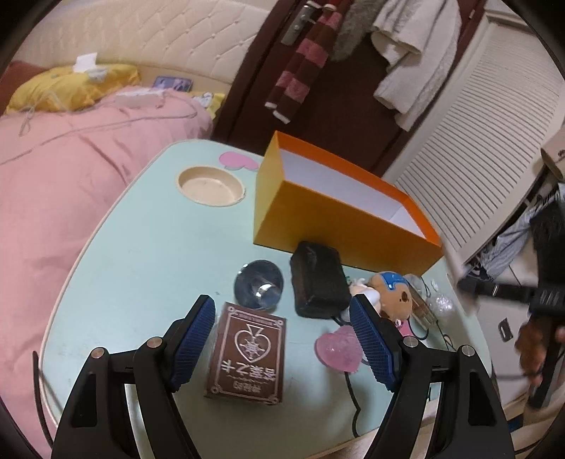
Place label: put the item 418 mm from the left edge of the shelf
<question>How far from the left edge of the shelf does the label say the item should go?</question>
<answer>The label says it should go 418 mm from the left edge of the shelf.</answer>
<question>From this vantage point, how far off is the black pouch at [318, 279]?</question>
<answer>15.2 centimeters</answer>
<question>please estimate depth for the orange box at [339, 226]</question>
<answer>17.6 centimeters</answer>
<question>what is distance of the pink heart at [341, 348] to the camera</question>
<answer>13.8 centimeters</answer>
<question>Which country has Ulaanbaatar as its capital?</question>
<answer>Mongolia</answer>
<question>Checking: how far is the brown card box at [249, 350] from my camera right now?</question>
<answer>9.9 centimeters</answer>
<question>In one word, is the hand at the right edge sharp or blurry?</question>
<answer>Blurry</answer>
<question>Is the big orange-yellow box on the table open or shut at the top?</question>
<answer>Open</answer>
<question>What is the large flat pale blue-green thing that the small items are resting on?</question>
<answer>A table</answer>
